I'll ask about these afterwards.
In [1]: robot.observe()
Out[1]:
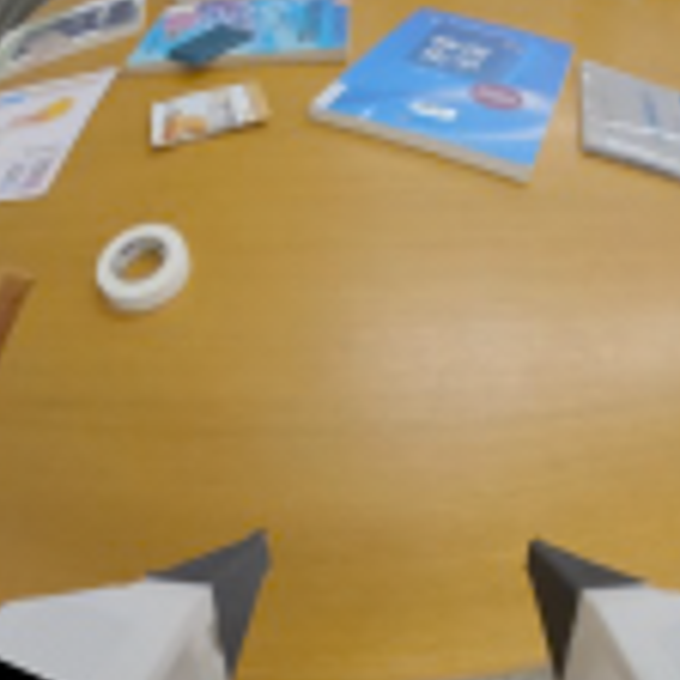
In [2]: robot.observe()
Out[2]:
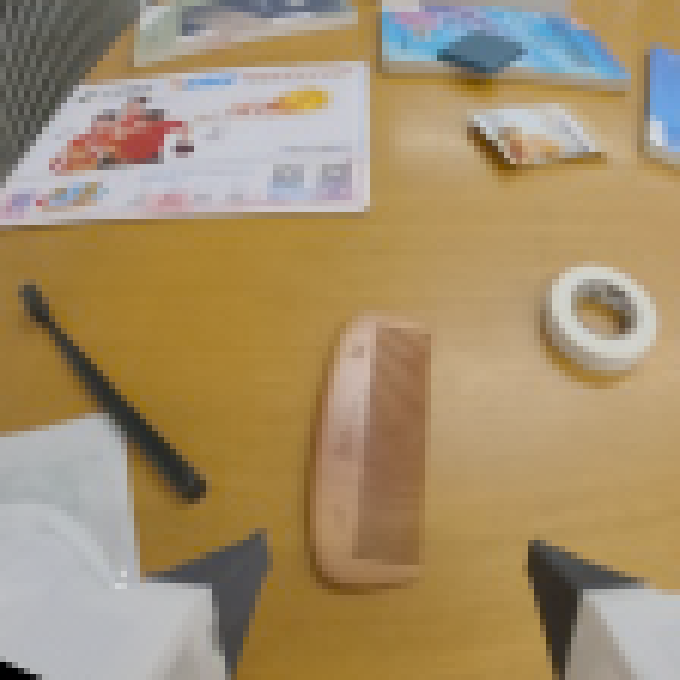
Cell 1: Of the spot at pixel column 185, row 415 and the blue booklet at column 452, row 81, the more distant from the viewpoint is the blue booklet at column 452, row 81.
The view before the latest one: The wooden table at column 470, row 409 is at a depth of 288 mm.
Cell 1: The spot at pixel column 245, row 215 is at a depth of 377 mm.
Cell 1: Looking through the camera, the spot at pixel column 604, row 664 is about 71 mm away.
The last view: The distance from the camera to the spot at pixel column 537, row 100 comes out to 424 mm.
